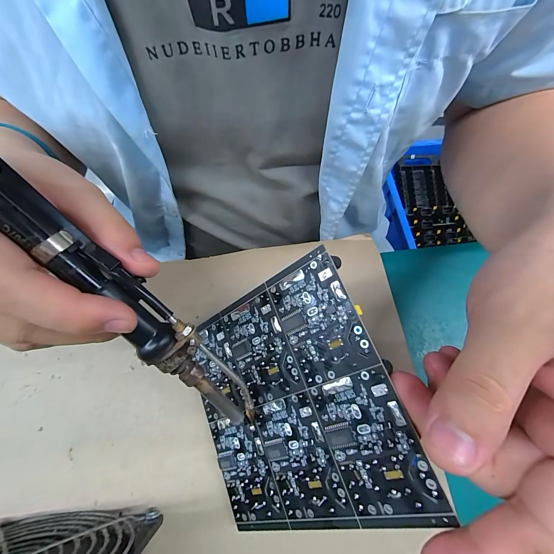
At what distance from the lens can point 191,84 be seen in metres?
0.188

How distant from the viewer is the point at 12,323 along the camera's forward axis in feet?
0.400

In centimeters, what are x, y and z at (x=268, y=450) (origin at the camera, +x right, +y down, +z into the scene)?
(-0.5, 10.7, 17.4)

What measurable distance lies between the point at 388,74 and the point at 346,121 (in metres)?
0.034

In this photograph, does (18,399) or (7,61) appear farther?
(18,399)

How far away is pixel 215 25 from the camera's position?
155mm

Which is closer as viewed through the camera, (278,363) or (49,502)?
(278,363)

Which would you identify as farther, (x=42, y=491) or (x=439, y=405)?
(x=42, y=491)

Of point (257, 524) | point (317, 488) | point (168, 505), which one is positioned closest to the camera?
point (317, 488)

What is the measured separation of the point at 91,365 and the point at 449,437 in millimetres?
249

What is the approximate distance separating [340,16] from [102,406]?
0.997 feet

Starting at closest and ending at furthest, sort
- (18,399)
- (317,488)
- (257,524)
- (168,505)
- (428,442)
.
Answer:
1. (428,442)
2. (317,488)
3. (257,524)
4. (168,505)
5. (18,399)

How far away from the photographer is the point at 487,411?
9.9 cm

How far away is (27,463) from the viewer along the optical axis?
20.6 centimetres

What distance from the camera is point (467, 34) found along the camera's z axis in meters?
0.168

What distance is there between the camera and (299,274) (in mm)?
167

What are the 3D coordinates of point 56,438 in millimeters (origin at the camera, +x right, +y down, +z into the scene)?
(-166, 121, 212)

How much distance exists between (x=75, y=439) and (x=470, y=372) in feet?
0.859

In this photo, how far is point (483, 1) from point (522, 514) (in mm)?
247

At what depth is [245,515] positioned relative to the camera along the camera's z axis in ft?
0.606

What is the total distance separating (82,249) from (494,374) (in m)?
0.177

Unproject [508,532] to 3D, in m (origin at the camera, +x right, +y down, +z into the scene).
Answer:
(0.082, 0.090, 0.100)

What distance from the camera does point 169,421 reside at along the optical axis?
21.8 cm
